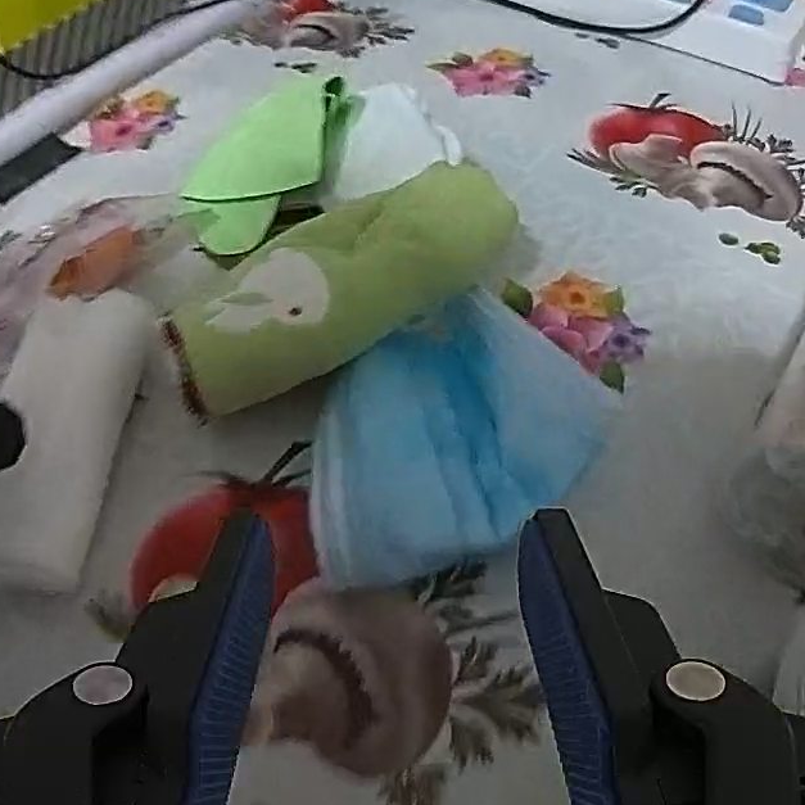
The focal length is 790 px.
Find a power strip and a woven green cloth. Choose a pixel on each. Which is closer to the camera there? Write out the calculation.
Power strip: at (747, 26), depth ≈ 36.3 cm
Woven green cloth: at (340, 280), depth ≈ 22.2 cm
Depths: 22.2 < 36.3
Closer: woven green cloth
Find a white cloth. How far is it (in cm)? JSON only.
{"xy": [19, 524], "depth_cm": 20.4}
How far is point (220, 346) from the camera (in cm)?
21.1
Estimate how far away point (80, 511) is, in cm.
21.2
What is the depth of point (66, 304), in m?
0.253
